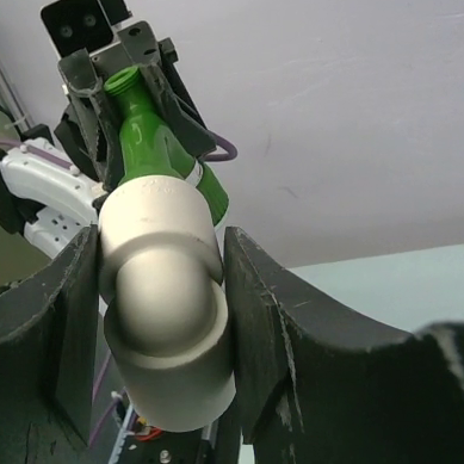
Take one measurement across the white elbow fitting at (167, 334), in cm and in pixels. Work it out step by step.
Actual size ≈ 7.5 cm
Edges: (150, 177), (178, 431)
Apparent size = √((178 - 150)² + (431 - 177)²) = 256 px
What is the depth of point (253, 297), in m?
0.088
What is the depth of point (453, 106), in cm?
65.4
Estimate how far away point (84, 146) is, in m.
0.398
